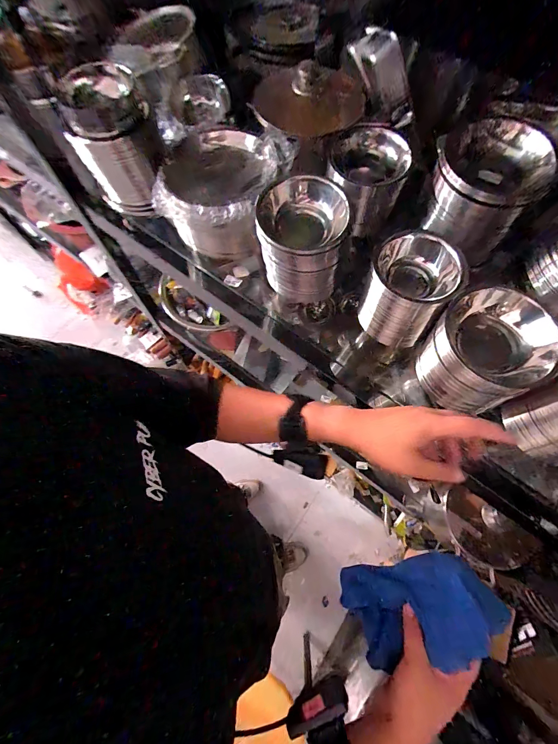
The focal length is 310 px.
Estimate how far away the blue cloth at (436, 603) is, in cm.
36.3
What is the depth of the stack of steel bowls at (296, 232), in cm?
47.4
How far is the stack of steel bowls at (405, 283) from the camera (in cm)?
46.1
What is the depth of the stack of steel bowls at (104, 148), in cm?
54.0
